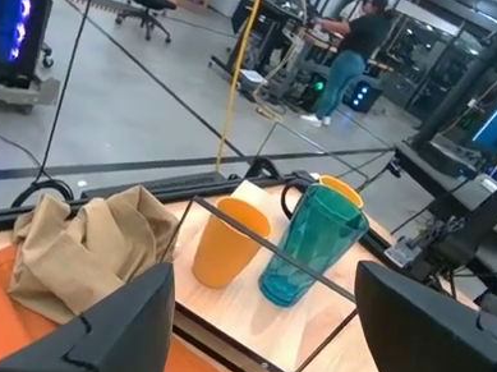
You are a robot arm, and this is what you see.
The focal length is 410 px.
1. A vertical line sweeps across the photo from left to right. Which does it reach last, the orange cup or the teal tumbler?
The teal tumbler
2. Where, left or right, would the crumpled tan cloth at pixel (93, 244) be in a left-right mirrored copy of the picture?
Right
3. If a box is put right beside the teal tumbler on its right-hand side in the picture, is it horizontally closer to the orange cup than the teal tumbler is?
No
